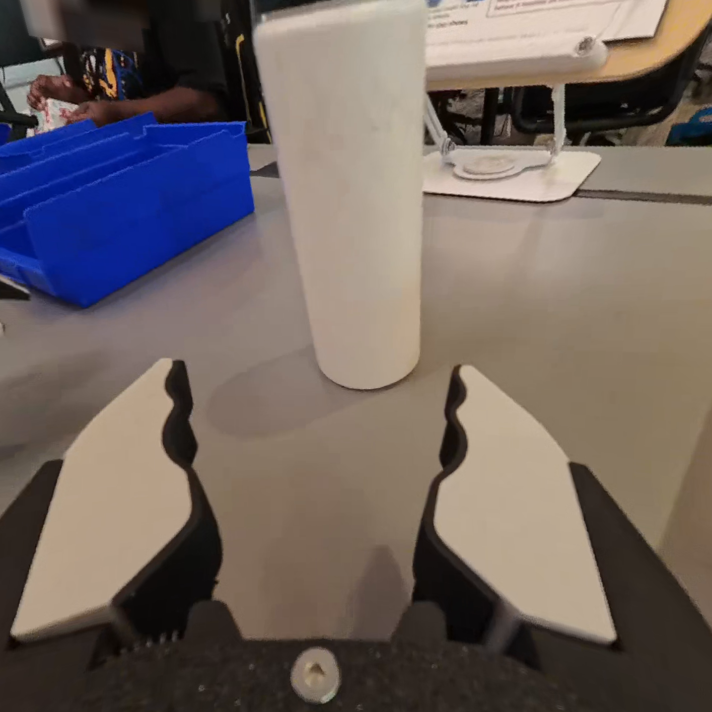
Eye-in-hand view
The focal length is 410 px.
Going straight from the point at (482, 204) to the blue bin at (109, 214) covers 39.8 cm.
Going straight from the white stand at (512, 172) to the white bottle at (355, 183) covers 41.7 cm.
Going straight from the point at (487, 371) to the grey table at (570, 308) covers 9.4 cm.
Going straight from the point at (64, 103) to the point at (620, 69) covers 125.7 cm.
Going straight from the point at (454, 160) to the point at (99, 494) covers 63.0 cm.
